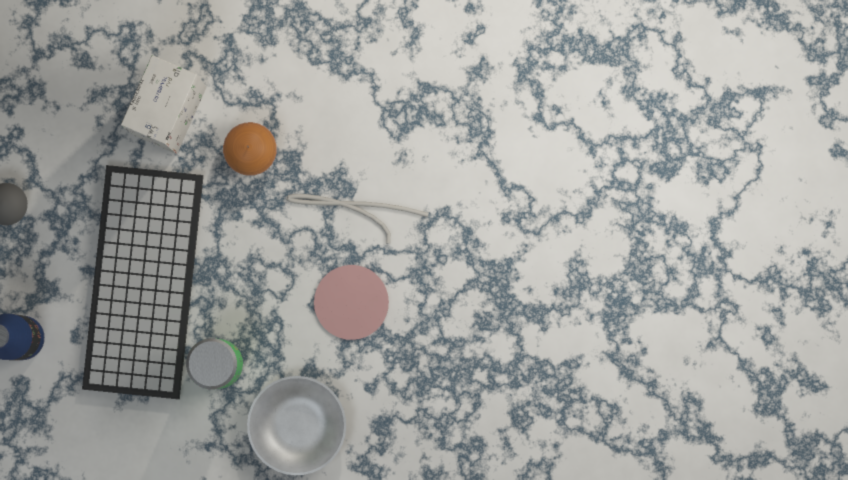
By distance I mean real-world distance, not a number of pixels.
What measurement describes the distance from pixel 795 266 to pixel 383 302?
0.553m

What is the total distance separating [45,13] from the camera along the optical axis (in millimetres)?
3648

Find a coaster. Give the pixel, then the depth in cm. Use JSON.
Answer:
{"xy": [351, 302], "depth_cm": 362.6}

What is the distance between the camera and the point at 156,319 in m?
3.615

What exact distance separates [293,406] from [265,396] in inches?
1.67

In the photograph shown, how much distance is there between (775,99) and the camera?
11.951ft

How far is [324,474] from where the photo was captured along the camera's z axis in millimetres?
3620

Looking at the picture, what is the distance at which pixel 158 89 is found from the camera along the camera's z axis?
348.2 cm

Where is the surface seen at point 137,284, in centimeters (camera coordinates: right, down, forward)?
(-38.1, 5.9, 361.4)

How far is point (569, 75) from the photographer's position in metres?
3.644

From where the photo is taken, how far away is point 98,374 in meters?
3.609

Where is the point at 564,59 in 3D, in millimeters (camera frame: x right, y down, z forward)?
(189, -242, 3645)

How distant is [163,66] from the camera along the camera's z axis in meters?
3.483

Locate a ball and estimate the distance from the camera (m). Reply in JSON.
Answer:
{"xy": [12, 204], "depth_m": 3.582}

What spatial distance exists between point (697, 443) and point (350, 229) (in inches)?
21.42

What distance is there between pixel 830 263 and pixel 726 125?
23.1cm
